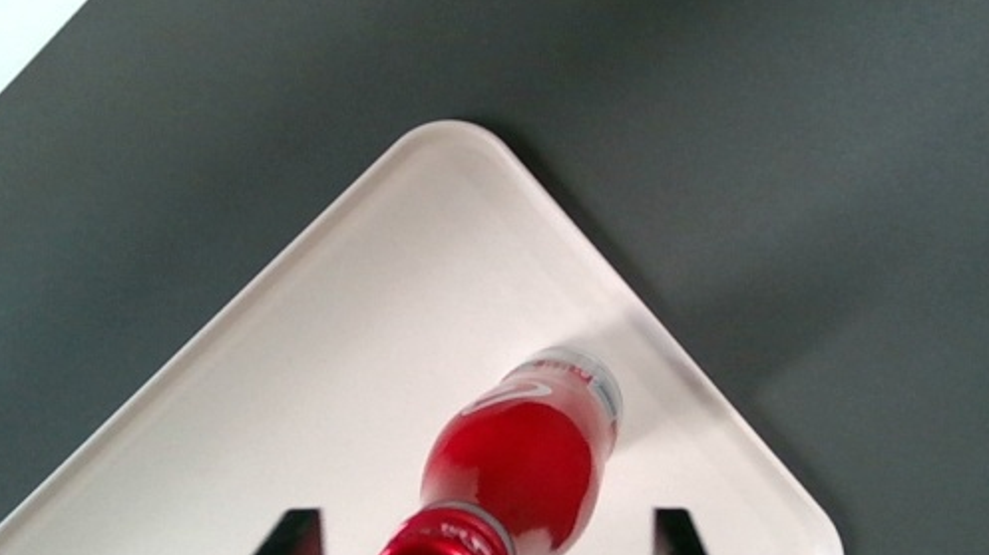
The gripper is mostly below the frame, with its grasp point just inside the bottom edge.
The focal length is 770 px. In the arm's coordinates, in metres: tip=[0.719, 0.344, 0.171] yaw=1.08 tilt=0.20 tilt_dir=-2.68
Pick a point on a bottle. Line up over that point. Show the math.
Bottle: pixel (510, 482)
Going straight down, the gripper lands at: (484, 529)
Error right in the picture ≈ -0.001 m
Error up in the picture ≈ 0.000 m
Picture right, in the arm's axes = (cos(yaw), sin(yaw)) = (cos(1.08), sin(1.08)) = (0.471, 0.882)
Picture up, in the arm's axes = (-sin(yaw), cos(yaw)) = (-0.882, 0.471)
Move = error right * picture right + error up * picture up = -0.001 * (0.471, 0.882) + 0.000 * (-0.882, 0.471) = (0.000, -0.001) m
Target = tip + move = (0.719, 0.344) + (0.000, -0.001) = (0.719, 0.343) m
Length of the move = sqrt(0.000^2 + (-0.001)^2) = 0.001 m
Lined up before the move (within 0.02 m)? 0.001 < 0.02, so yes
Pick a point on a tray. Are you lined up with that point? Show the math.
Tray: pixel (444, 269)
Going straight down, the gripper lands at: (484, 529)
Error right in the picture ≈ -0.056 m
Error up in the picture ≈ 0.055 m
Picture right, in the arm's axes = (cos(yaw), sin(yaw)) = (cos(1.08), sin(1.08)) = (0.471, 0.882)
Picture up, in the arm's axes = (-sin(yaw), cos(yaw)) = (-0.882, 0.471)
Move = error right * picture right + error up * picture up = -0.056 * (0.471, 0.882) + 0.055 * (-0.882, 0.471) = (-0.075, -0.023) m
Target = tip + move = (0.719, 0.344) + (-0.075, -0.023) = (0.644, 0.321) m
Length of the move = sqrt((-0.075)^2 + (-0.023)^2) = 0.078 m
Lined up (within 0.02 m)? 0.078 >= 0.02, so no
